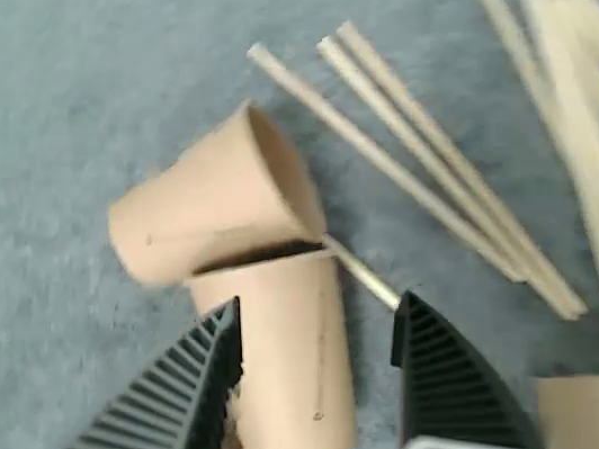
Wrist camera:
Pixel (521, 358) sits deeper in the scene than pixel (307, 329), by 0.038 meters.
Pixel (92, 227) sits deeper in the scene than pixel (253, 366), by 0.092 meters.
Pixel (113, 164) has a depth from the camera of 0.306 meters.
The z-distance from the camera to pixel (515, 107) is 0.275 meters.
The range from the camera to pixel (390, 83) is 0.288 meters.
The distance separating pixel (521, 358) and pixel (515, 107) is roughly 0.130 meters.
